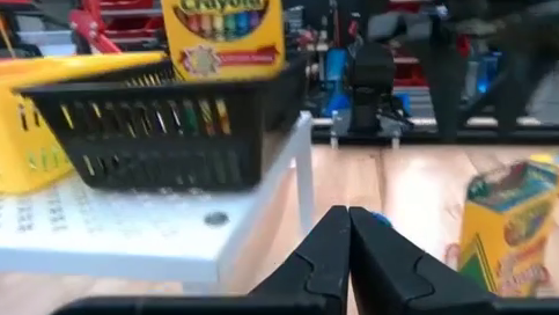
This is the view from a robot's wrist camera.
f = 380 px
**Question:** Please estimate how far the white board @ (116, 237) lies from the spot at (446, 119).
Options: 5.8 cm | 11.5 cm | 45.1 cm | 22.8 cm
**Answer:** 22.8 cm

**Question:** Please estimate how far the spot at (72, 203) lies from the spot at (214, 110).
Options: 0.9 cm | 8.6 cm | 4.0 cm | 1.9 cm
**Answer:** 8.6 cm

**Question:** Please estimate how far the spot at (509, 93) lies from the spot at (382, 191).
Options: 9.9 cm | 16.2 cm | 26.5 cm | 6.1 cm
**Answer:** 26.5 cm

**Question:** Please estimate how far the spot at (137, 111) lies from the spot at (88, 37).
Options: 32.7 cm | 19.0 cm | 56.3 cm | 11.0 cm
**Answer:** 56.3 cm

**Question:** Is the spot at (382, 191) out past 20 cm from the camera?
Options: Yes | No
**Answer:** Yes

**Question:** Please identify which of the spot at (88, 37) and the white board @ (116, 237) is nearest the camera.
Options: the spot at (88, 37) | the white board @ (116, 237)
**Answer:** the white board @ (116, 237)

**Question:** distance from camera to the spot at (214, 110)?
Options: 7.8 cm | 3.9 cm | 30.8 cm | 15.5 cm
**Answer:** 15.5 cm

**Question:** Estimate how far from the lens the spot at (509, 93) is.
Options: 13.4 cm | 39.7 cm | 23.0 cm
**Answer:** 23.0 cm

